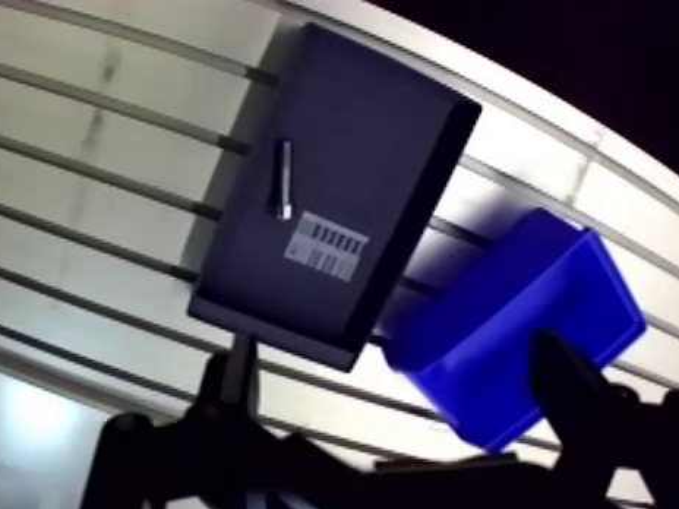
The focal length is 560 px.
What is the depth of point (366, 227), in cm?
38.6
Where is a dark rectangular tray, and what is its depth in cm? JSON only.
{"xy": [375, 125], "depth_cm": 36.0}
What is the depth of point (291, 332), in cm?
39.1
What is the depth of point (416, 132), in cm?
36.3
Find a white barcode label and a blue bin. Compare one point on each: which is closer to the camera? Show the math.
White barcode label: at (324, 237), depth ≈ 38.7 cm
Blue bin: at (515, 328), depth ≈ 42.8 cm
Comparison: 38.7 < 42.8
Answer: white barcode label
